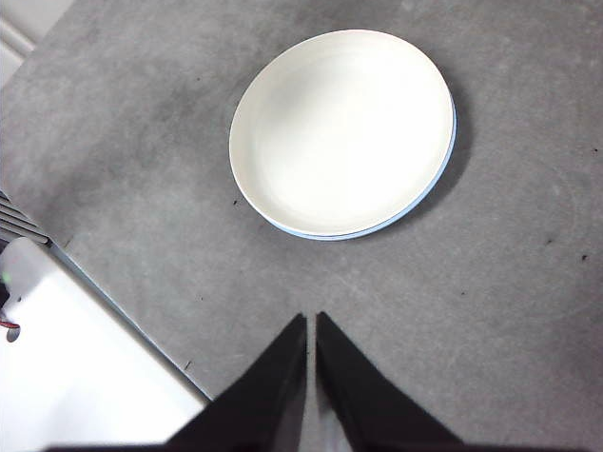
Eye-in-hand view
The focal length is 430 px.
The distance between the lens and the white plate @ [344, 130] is 40.6 centimetres.
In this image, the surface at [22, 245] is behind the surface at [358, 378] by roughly 43.2 centimetres.
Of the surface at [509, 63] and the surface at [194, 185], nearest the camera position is the surface at [509, 63].
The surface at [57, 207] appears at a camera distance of 52.0 centimetres.
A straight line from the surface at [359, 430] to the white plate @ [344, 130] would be 36.1 centimetres long.
